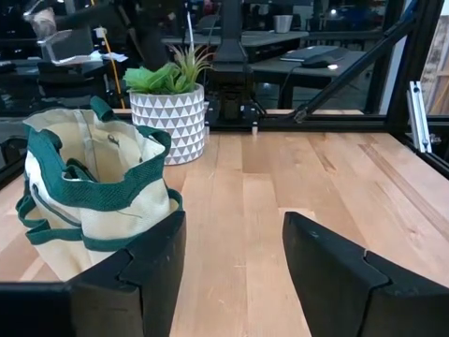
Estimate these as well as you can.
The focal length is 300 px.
For alignment with the white patterned pot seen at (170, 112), what lateral step should the arm take? -> Relative to the jaws, the side-to-side position of the white patterned pot is 7 centimeters to the left.
Determine the axial distance between the fingertips and the white patterned pot. -> Projected onto the approach axis, the distance from the fingertips to the white patterned pot comes to 41 centimeters.
